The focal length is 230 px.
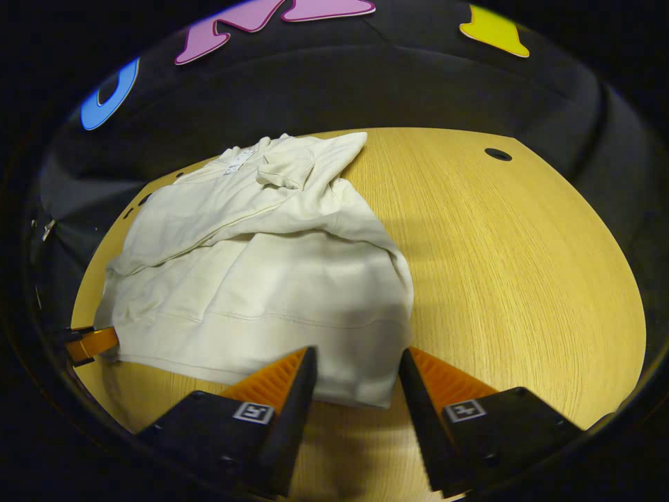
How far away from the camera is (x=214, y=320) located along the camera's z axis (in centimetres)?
15.8

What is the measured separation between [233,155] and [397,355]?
0.505m

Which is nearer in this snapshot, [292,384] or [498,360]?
[292,384]

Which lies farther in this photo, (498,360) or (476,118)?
(476,118)

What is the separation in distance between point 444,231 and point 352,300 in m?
0.126

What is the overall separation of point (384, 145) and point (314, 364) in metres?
0.395

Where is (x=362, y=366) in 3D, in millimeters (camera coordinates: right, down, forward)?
(16, 84, 127)

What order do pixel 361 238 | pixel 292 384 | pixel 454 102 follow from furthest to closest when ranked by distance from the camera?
pixel 454 102 > pixel 361 238 > pixel 292 384

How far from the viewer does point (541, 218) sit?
19.7 cm

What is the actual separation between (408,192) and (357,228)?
0.106m

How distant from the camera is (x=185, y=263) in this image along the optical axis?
0.736ft

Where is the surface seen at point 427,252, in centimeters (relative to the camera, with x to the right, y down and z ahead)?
(8.6, 0.2, 19.6)

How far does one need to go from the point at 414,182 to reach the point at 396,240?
0.394 ft

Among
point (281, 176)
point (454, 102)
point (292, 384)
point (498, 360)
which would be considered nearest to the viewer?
point (292, 384)

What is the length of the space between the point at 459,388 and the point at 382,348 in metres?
0.064

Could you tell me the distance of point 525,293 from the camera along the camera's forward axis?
0.146 metres

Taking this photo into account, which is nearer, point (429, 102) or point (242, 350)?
point (242, 350)

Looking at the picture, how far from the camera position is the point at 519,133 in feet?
1.153

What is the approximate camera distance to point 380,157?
1.080 ft

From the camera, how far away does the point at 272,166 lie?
25.4cm

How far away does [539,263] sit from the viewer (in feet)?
0.525

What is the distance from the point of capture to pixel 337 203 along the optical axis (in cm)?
23.9

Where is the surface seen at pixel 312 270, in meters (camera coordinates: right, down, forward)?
(-0.018, 0.019, 0.187)
